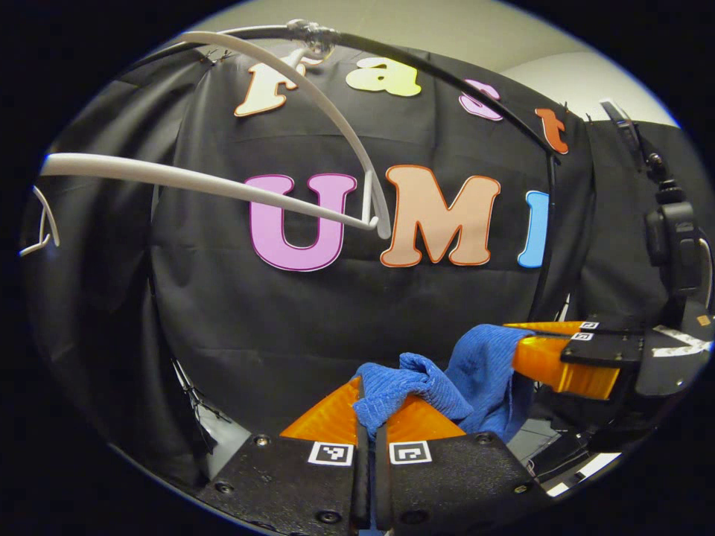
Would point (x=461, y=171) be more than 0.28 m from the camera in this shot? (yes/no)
yes
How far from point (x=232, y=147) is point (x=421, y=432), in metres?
approx. 0.761 m
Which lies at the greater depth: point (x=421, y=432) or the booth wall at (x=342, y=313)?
the booth wall at (x=342, y=313)
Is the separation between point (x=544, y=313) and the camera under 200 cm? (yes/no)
yes
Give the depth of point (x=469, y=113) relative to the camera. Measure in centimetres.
approx. 52.6 cm
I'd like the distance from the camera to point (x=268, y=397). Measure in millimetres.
approx. 648 mm
